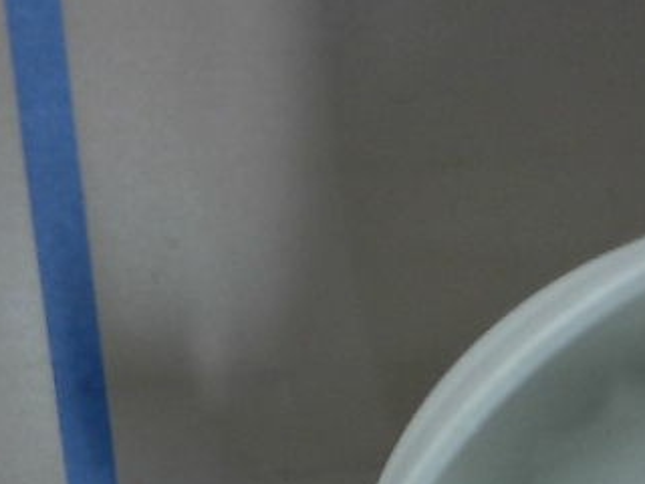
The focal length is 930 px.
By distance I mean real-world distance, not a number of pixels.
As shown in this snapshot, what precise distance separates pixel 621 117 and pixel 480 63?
0.096 feet

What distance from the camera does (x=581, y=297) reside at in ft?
0.583

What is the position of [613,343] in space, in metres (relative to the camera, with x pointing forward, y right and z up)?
(0.173, 0.053, -0.019)

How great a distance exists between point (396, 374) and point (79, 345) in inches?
2.47

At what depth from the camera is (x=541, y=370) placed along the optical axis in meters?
0.173

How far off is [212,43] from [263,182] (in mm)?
27

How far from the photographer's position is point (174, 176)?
178 millimetres

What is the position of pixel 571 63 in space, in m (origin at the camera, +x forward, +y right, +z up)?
(0.181, 0.046, 0.033)

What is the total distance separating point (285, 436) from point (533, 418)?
0.049m

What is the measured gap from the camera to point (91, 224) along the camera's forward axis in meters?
0.178

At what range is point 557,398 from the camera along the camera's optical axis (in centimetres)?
17.4

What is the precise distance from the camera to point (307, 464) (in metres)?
0.187

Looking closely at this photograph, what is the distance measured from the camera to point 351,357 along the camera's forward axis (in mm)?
185

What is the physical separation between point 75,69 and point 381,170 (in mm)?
60

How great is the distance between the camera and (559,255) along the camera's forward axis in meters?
0.185

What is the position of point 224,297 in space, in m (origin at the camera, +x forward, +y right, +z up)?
(0.182, -0.019, -0.011)

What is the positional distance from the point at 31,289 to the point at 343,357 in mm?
62

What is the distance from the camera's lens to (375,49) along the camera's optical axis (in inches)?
7.01
